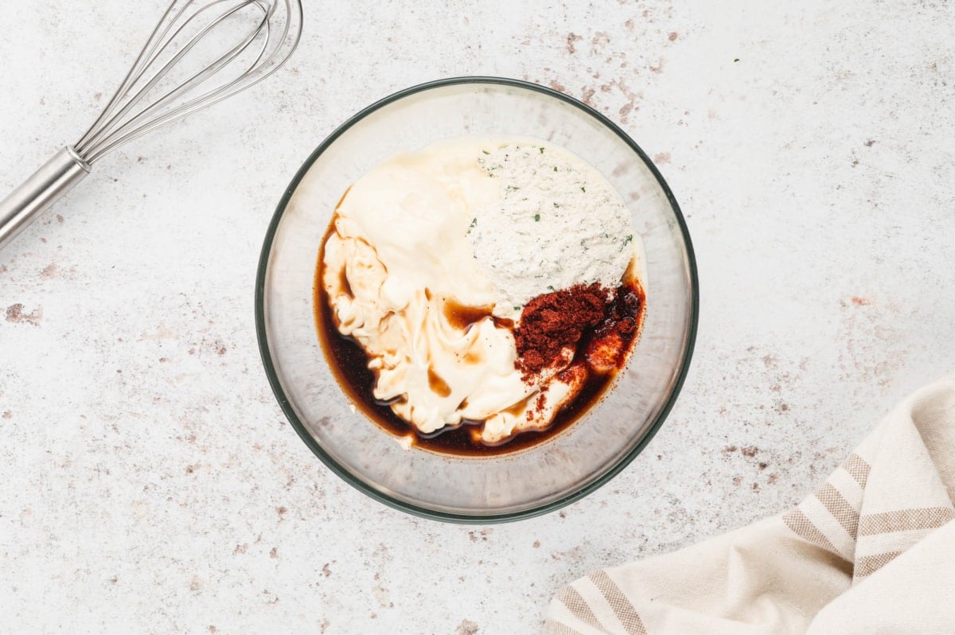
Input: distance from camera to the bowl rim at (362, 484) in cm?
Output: 39.8cm
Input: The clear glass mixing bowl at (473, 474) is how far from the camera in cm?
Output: 41.3cm
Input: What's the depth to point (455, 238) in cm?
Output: 38.4cm
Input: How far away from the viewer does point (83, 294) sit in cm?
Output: 43.4cm
